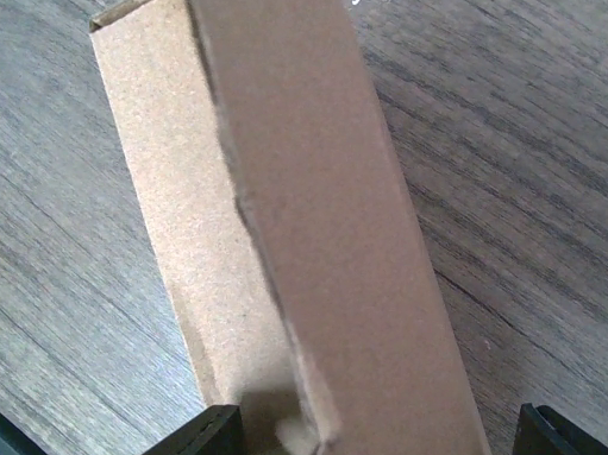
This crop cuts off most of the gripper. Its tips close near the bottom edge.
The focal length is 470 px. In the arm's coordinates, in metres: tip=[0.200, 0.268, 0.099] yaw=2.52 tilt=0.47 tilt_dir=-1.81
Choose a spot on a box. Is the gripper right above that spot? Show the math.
Box: at (281, 219)
Going straight down, the gripper lands at: (380, 433)
Offset right in the image ~ -0.017 m
Offset up in the image ~ 0.043 m
Image right, in the arm's axes = (cos(yaw), sin(yaw)) = (cos(2.52), sin(2.52)) = (-0.813, 0.582)
Image up, in the arm's axes = (-sin(yaw), cos(yaw)) = (-0.582, -0.813)
Move = offset right * image right + offset up * image up = -0.017 * (-0.813, 0.582) + 0.043 * (-0.582, -0.813) = (-0.011, -0.045) m
Goal = tip + move = (0.200, 0.268) + (-0.011, -0.045) = (0.189, 0.223) m
Length of the move = sqrt((-0.011)**2 + (-0.045)**2) = 0.046 m
Lined up (within 0.02 m)? 0.046 >= 0.02, so no
